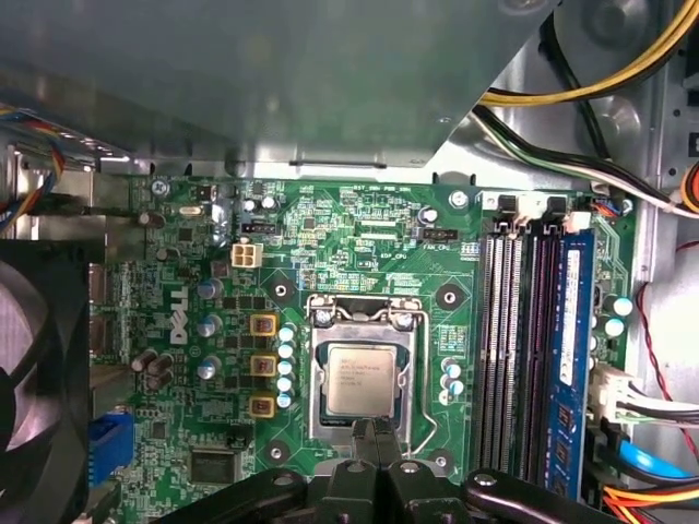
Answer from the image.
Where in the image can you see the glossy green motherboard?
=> 359,230
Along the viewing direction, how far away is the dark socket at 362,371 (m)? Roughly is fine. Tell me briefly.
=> It's roughly 0.19 m from the lens.
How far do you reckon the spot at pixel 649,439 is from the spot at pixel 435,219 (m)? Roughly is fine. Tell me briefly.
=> About 0.15 m.
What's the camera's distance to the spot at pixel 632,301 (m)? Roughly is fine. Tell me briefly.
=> It's 0.20 m away.
